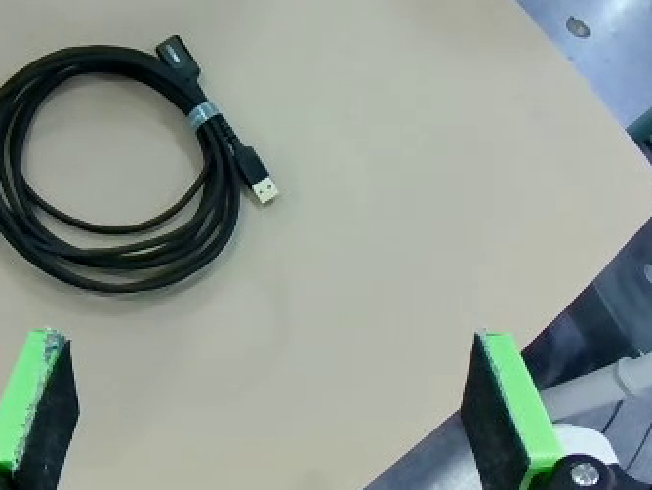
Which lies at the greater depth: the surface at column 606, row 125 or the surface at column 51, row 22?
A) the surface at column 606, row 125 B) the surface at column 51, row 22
A
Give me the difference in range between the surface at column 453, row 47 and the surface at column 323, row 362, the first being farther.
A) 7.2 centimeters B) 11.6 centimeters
B
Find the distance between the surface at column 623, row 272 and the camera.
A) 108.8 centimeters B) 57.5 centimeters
A
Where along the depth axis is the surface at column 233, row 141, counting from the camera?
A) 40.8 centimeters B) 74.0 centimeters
A
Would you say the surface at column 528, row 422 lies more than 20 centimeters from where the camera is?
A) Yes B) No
B
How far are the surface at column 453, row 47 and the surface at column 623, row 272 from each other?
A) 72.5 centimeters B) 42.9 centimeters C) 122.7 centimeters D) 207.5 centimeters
A
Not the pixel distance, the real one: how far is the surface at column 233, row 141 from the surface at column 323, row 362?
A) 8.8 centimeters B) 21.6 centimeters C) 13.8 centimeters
C
